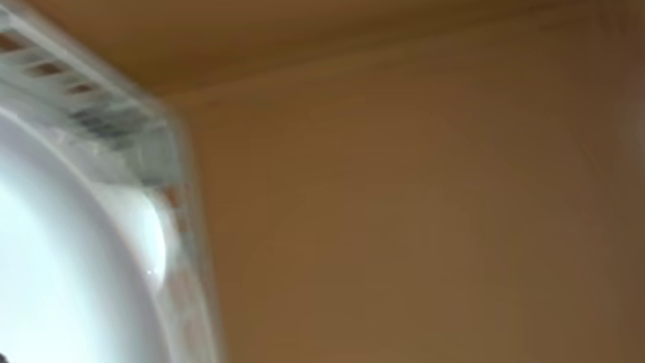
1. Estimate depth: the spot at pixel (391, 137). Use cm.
77.2
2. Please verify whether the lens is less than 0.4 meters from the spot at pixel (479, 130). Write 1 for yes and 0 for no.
0
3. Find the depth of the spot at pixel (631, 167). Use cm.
76.4
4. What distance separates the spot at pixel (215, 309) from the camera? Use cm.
73.7
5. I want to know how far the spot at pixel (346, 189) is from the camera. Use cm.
76.2
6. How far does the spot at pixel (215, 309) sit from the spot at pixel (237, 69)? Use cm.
36.1
